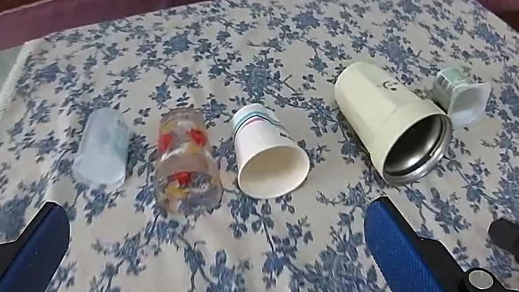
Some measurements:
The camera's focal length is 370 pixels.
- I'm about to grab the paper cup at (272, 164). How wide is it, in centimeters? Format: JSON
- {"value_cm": 6.1}
